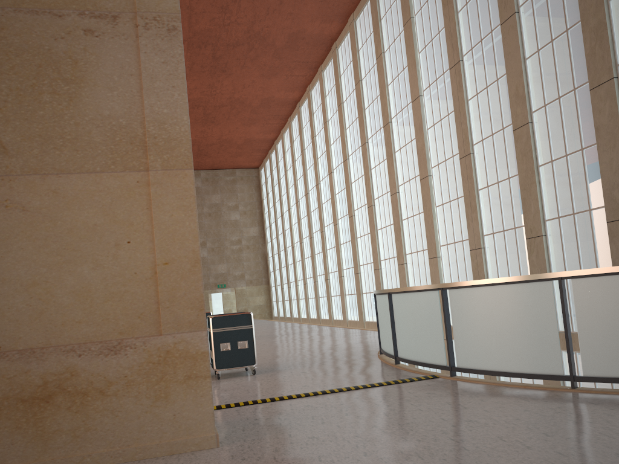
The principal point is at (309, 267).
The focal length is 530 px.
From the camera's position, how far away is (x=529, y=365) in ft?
27.9

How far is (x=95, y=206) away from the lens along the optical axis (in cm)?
656

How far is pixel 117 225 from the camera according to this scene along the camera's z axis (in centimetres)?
661

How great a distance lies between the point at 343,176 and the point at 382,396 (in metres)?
26.3

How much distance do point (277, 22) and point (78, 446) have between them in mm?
28683

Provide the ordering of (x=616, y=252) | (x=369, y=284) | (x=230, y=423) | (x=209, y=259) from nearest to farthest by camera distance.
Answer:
1. (x=230, y=423)
2. (x=616, y=252)
3. (x=369, y=284)
4. (x=209, y=259)

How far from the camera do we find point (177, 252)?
6.73m

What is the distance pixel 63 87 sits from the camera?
6578 mm

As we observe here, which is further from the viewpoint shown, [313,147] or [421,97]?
[313,147]

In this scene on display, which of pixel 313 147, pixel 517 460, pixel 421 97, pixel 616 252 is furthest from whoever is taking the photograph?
pixel 313 147

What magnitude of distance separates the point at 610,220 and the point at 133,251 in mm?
12184

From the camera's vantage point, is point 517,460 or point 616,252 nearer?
point 517,460

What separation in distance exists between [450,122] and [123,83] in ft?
54.7

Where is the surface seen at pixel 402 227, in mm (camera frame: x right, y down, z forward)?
(4535, -1923, 25975)

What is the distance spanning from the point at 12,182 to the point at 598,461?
22.7ft

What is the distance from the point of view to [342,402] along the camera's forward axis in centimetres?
871

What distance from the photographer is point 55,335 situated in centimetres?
634

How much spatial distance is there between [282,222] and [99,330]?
4580 centimetres

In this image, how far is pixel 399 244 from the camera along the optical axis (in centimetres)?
2618

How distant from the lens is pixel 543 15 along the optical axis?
15627 mm

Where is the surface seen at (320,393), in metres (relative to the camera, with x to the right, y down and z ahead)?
(0.20, 2.26, 9.57)

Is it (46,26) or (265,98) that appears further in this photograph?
(265,98)

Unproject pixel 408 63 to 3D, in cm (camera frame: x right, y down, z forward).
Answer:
(442, -906, 2376)
